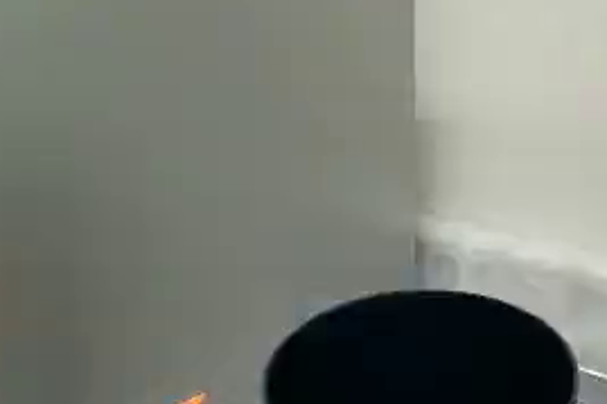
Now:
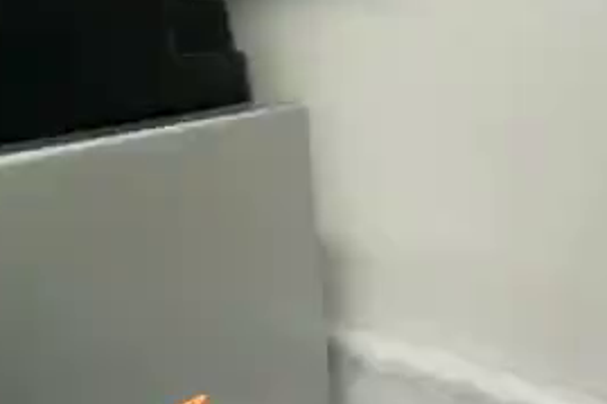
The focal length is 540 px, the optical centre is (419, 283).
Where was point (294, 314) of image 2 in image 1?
[384, 170]
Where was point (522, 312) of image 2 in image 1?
out of view
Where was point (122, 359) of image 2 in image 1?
[193, 156]
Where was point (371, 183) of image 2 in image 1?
[472, 29]
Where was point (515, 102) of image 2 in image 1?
out of view
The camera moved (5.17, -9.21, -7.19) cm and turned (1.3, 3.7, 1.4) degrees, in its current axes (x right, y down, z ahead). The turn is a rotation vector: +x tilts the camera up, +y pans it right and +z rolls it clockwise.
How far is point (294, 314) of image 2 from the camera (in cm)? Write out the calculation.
In image 1: (384, 170)
Lens distortion: small
Corrected for the turn = (384, 170) rotated by (-1.3, -3.7, -1.4) degrees = (346, 183)
Disparity in y = 183 - 314 = -131 px
Pixels from centre = 183 - 283 = -100 px
Depth = (focal length * move down - pixels from centre * move ahead) / disparity = (540 * (-9.21) - (-100) * (-7.19)) / (-131) = (-4973.4 - 719) / (-131) = -5692.4 / (-131) = 43.5 cm
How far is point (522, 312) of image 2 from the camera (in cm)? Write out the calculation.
In image 1: out of view, so can't triangulate
Depth: about 45.2 cm
